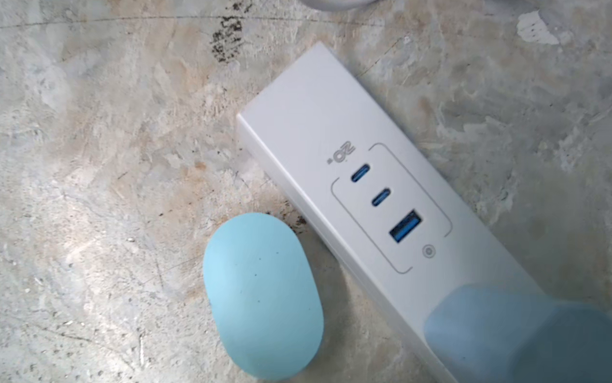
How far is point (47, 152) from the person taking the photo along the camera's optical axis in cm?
14.0

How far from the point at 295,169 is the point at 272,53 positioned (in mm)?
70

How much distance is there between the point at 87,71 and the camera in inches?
5.91

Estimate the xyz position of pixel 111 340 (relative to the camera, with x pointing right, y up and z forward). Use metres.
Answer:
(-0.087, -0.062, 0.129)

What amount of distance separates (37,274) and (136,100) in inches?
3.53

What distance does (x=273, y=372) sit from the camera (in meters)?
0.114

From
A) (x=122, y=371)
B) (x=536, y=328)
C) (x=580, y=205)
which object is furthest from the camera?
(x=580, y=205)

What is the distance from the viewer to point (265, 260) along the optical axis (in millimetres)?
121

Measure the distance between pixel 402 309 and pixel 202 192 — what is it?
0.095m

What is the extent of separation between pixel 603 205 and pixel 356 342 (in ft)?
0.410

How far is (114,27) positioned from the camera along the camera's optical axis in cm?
15.6

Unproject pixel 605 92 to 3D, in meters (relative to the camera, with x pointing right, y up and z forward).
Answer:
(0.135, 0.041, 0.182)

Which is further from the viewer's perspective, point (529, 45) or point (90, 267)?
point (529, 45)

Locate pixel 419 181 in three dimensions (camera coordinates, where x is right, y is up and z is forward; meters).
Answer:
(0.040, 0.003, 0.128)

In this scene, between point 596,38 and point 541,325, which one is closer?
point 541,325

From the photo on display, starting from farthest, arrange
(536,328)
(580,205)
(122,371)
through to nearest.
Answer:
(580,205)
(122,371)
(536,328)

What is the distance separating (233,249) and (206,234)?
3.0cm

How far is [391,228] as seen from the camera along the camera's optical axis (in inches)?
4.85

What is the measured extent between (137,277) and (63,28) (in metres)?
0.123

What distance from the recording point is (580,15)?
18.8 centimetres

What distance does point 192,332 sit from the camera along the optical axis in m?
0.135

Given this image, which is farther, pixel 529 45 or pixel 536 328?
pixel 529 45

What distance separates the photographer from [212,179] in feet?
0.488
